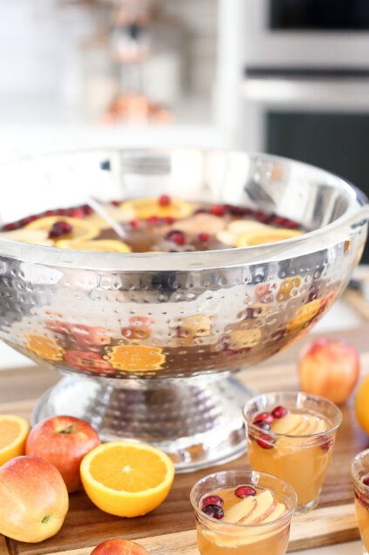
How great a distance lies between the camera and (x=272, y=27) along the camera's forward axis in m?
2.32

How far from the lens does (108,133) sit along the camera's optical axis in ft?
8.60

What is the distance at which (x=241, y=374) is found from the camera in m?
1.09

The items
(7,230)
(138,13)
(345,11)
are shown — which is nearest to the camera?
(7,230)

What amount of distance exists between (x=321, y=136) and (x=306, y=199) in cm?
134

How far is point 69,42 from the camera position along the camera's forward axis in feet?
10.2

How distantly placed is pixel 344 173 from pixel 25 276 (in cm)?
177

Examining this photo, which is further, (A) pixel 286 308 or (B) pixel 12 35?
(B) pixel 12 35

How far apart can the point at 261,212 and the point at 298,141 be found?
130 centimetres

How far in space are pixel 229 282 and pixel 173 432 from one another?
9.1 inches

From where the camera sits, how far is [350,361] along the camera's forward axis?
1007 millimetres

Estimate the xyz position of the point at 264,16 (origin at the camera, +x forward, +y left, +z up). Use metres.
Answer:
(2.31, -0.22, 0.71)

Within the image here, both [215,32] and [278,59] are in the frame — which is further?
[215,32]

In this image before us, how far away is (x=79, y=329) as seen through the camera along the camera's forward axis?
76cm

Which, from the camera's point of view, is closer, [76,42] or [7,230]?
[7,230]

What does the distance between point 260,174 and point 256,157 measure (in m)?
0.02

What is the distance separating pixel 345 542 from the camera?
0.82 meters

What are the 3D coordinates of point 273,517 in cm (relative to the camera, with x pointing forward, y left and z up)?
(71, -8, -20)

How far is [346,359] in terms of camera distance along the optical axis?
1.01 metres

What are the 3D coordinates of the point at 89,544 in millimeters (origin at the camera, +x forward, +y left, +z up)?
(751, 84, -237)

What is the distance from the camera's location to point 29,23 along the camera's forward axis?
3.10 m

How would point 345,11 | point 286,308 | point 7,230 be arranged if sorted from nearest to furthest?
point 286,308, point 7,230, point 345,11

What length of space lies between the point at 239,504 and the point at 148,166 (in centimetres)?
59
